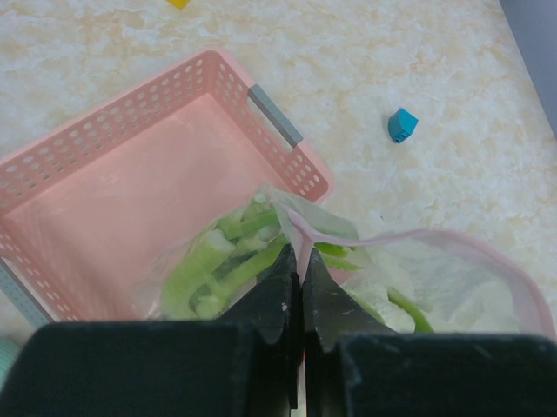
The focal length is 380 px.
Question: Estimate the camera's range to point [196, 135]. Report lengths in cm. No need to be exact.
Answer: about 47 cm

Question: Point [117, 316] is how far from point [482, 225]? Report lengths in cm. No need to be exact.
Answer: about 50 cm

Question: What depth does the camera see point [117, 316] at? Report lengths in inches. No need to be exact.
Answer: about 16 in

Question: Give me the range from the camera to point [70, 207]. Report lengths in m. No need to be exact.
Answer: about 0.41 m

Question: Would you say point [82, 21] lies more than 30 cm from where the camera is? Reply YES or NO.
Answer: YES

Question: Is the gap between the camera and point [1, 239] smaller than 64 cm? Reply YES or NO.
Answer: YES

